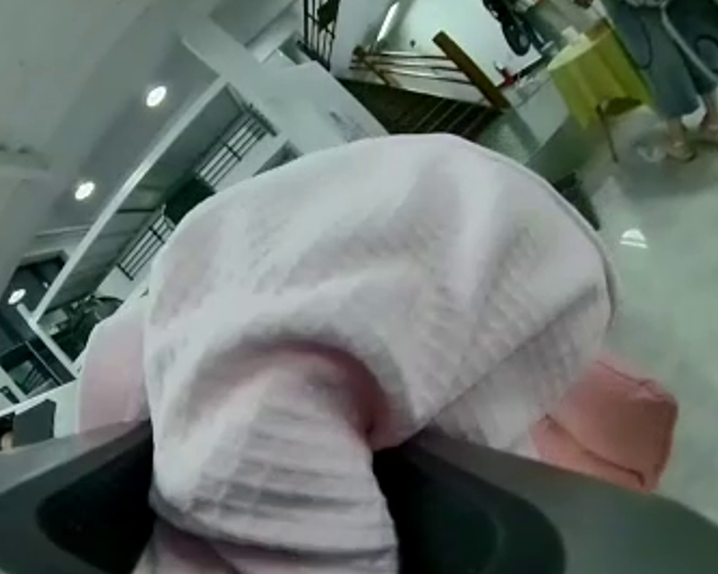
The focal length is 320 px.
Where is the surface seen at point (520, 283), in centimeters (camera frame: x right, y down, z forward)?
(4.4, -0.1, 8.9)

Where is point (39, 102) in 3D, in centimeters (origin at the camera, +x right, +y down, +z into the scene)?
(-192.6, -120.1, 122.4)

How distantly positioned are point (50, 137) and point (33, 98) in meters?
0.437

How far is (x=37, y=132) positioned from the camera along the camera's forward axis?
137.5cm

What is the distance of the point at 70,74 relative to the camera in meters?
1.290

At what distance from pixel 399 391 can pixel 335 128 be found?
6.152ft

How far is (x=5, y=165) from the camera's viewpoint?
1.171m

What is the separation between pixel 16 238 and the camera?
1715 millimetres

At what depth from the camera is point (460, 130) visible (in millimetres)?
3850

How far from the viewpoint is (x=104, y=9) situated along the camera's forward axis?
1.144m

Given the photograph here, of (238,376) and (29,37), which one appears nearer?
(238,376)

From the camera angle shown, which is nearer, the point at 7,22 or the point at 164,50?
the point at 7,22

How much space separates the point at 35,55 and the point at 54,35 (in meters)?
0.161

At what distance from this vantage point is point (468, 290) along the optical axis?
8.1 cm

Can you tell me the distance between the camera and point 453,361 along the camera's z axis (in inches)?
3.10

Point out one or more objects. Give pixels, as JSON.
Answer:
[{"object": "seat", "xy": [611, 428]}, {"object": "cloth", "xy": [292, 441]}]

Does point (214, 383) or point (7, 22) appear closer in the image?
point (214, 383)

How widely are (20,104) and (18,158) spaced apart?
421 millimetres
